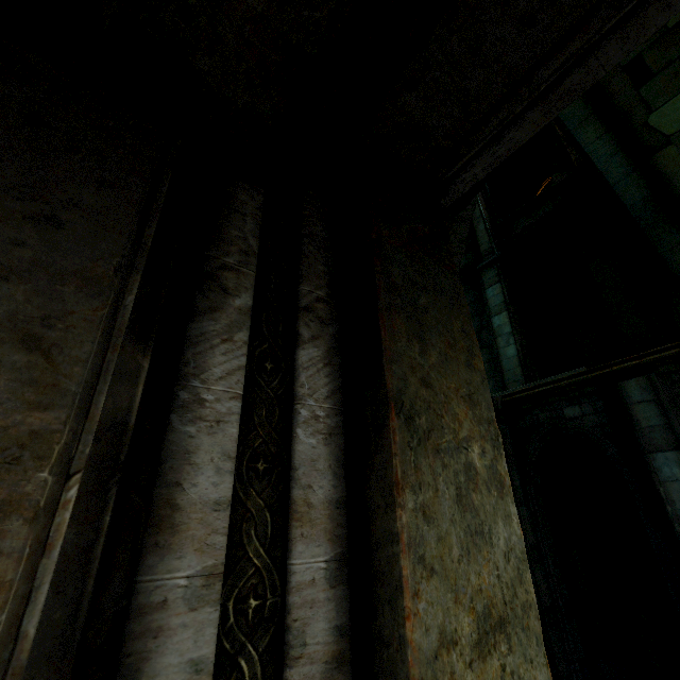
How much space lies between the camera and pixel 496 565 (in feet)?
3.64

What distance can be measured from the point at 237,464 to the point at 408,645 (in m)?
0.64

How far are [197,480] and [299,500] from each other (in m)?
0.32

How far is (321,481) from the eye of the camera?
112cm

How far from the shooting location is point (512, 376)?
978cm

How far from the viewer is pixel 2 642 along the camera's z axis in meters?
0.57

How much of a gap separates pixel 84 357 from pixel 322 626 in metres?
0.94

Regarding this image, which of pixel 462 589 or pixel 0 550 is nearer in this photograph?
pixel 0 550

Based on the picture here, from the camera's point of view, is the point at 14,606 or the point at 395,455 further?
the point at 395,455

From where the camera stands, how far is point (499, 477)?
129 centimetres

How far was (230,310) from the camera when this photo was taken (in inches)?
46.3

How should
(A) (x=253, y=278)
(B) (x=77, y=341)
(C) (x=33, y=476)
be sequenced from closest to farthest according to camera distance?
(C) (x=33, y=476) < (B) (x=77, y=341) < (A) (x=253, y=278)

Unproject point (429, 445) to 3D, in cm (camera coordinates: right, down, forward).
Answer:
(30, 35, 114)

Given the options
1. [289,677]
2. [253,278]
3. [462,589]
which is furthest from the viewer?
[253,278]

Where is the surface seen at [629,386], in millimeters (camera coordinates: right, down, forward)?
(5143, 821, 6039)

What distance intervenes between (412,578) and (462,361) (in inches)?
32.9

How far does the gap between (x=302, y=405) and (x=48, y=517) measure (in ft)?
2.28

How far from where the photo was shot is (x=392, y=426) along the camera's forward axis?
3.58 feet

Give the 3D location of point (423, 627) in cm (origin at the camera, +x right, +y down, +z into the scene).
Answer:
(22, 74, 88)

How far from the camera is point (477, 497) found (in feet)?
3.85

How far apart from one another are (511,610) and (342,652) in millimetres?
548

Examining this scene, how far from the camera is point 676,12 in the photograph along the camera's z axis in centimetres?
138
